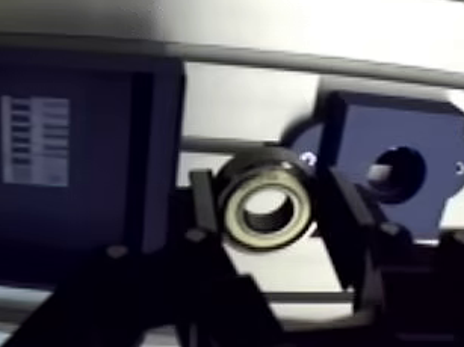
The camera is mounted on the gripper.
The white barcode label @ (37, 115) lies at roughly 11.6 inches from the camera.
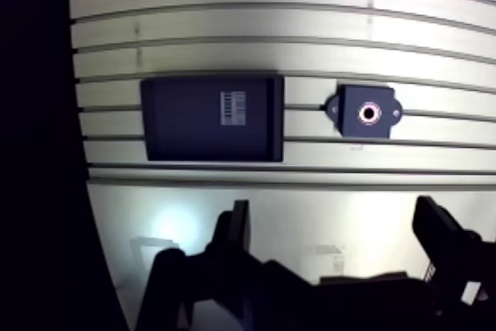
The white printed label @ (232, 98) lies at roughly 19.3 inches from the camera.
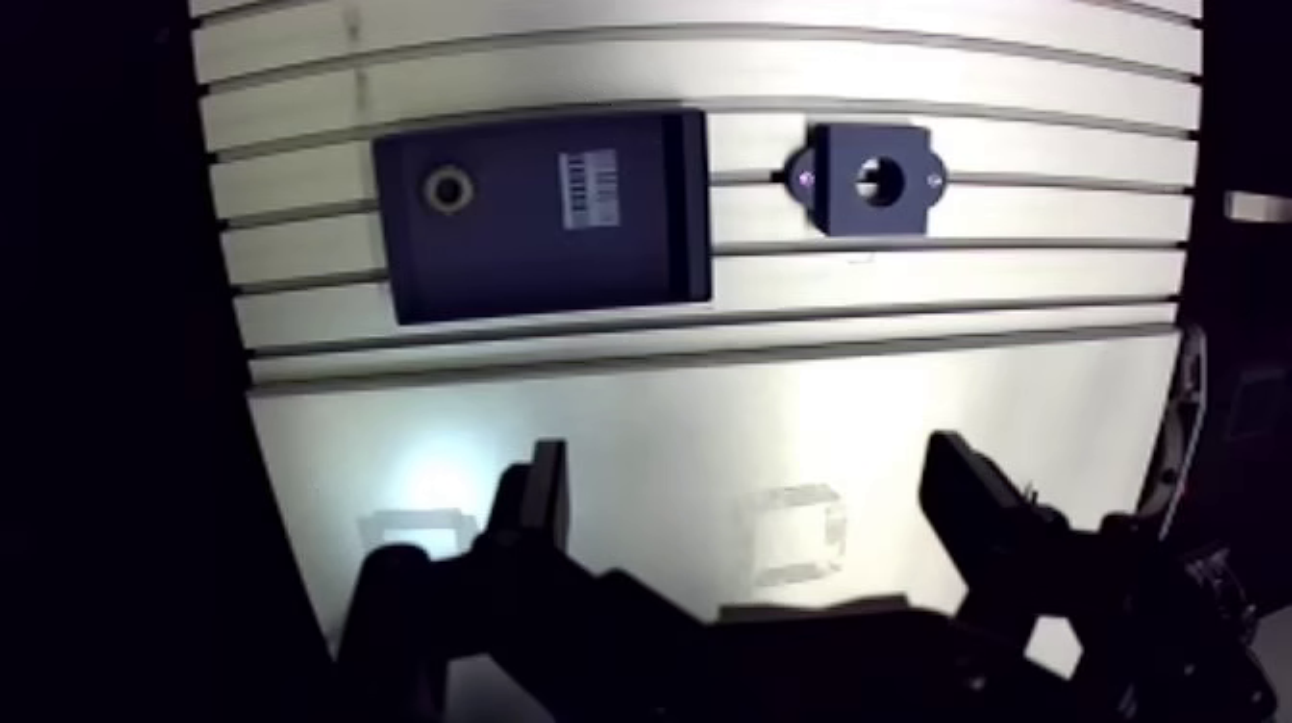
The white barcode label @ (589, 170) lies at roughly 18.4 inches from the camera.
